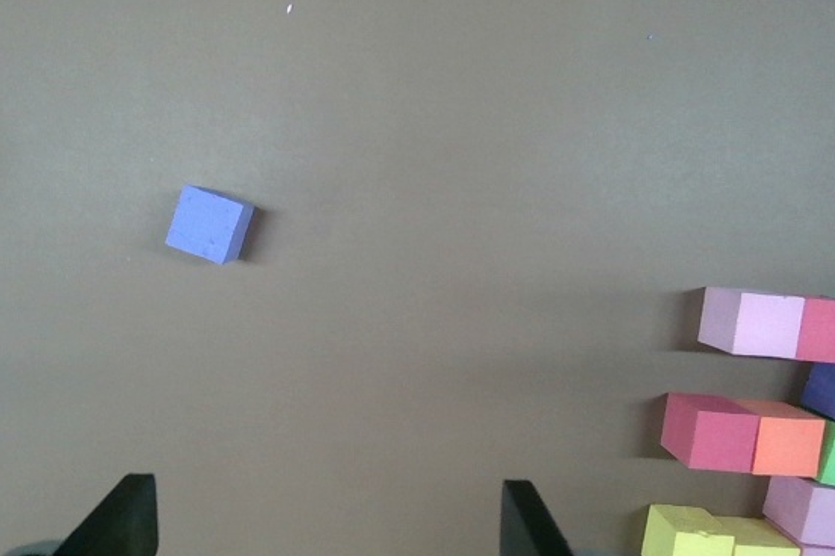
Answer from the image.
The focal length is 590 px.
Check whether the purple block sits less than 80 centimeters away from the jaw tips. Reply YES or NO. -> YES
